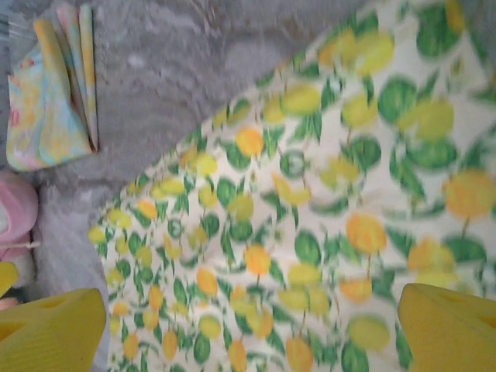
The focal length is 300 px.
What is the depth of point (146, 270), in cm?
29.6
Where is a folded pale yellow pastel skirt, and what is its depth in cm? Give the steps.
Position in the image: (50, 101)
Edge pixels: (46, 19), (53, 165)
Size in the image = √((53 - 46)² + (165 - 19)²) = 146 px
Physical size ≈ 18.6 cm
Depth = focal length · physical size / size in the image = 300 · 18.6 / 146 = 38.2 cm
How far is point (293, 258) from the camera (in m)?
0.198
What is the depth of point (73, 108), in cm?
37.2
